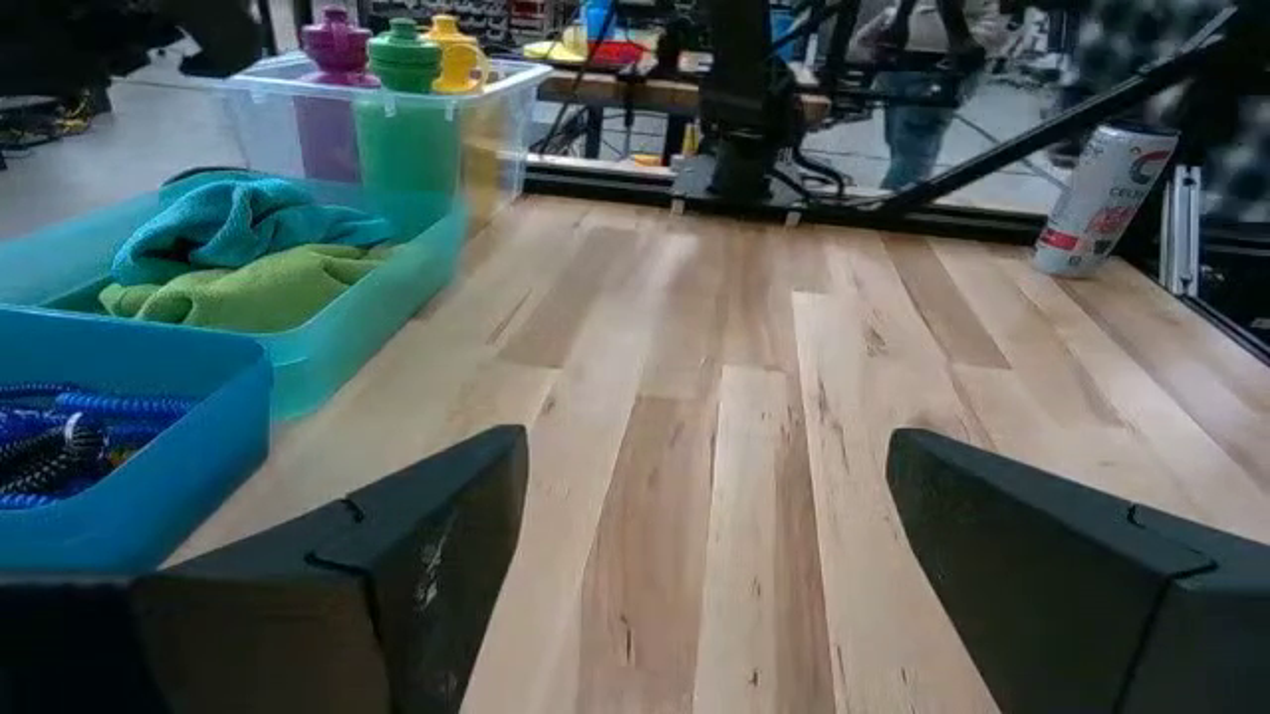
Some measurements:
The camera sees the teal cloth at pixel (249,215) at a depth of 455 mm.
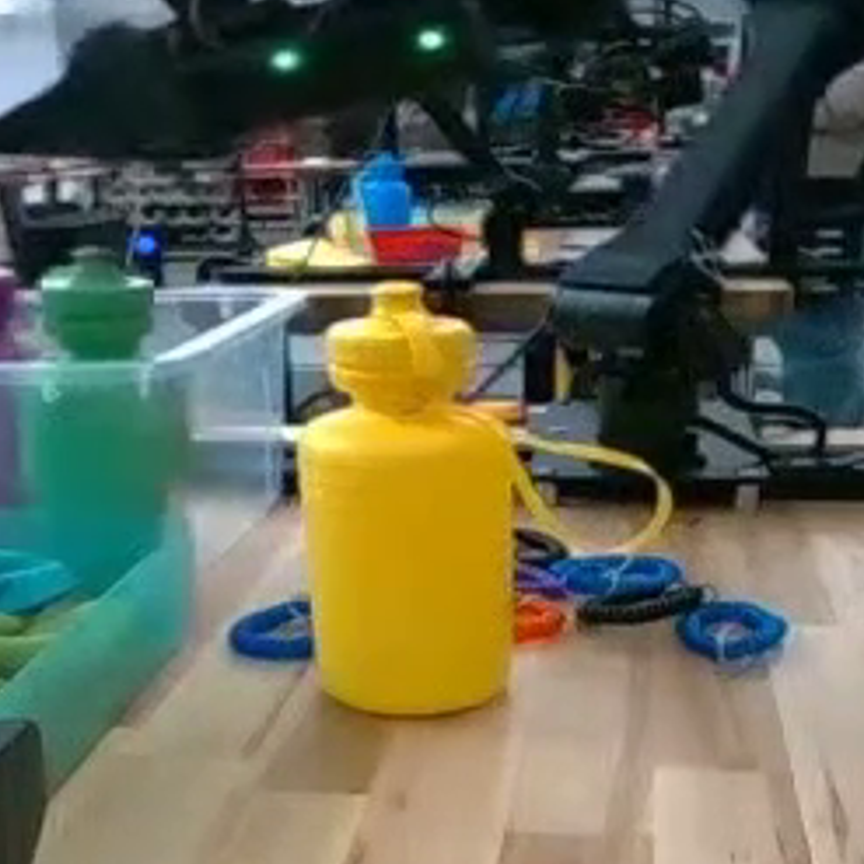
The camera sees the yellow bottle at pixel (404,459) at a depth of 445 mm.
